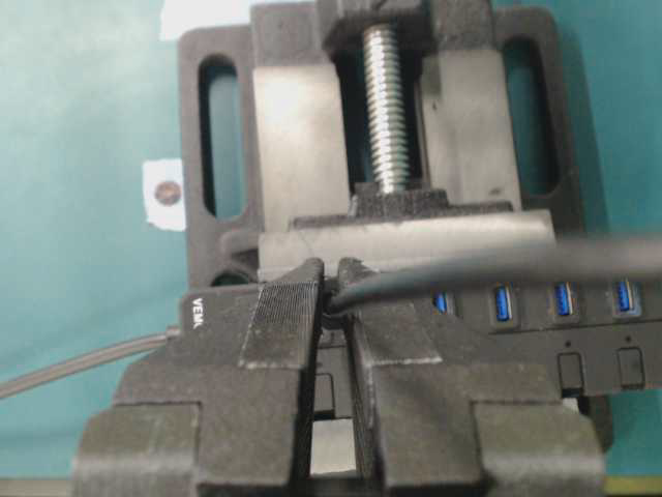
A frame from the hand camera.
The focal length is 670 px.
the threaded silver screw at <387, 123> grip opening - 12 mm
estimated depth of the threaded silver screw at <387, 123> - 242 mm
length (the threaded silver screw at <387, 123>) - 62 mm
